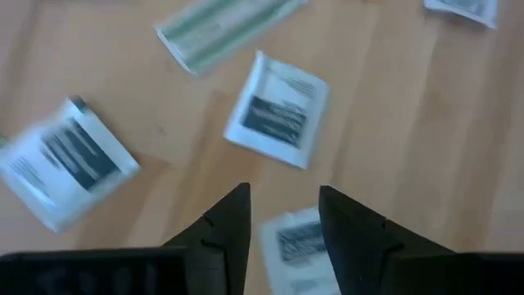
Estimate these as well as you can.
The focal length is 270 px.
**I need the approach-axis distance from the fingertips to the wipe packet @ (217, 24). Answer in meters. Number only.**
0.077

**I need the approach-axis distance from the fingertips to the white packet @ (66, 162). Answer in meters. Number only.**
0.035

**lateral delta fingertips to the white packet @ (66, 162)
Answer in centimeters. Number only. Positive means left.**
11.8

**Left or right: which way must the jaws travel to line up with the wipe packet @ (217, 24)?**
left

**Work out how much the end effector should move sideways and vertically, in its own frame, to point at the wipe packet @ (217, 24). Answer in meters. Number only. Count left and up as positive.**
(0.038, 0.072)

